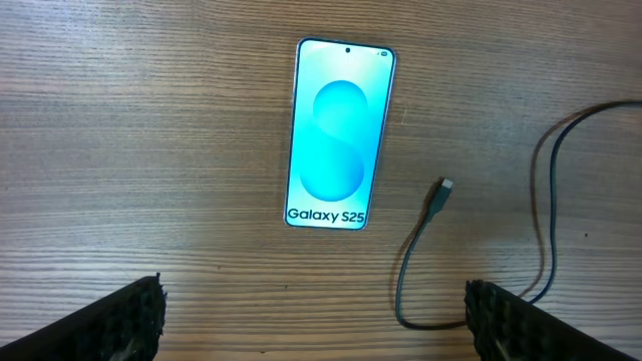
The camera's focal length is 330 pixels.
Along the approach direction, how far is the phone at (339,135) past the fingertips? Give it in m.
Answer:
Along the gripper's pointing direction, the phone at (339,135) lies ahead of the fingertips by 0.166 meters.
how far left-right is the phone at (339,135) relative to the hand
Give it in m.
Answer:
Relative to the jaws, the side-to-side position of the phone at (339,135) is 0.014 meters right.
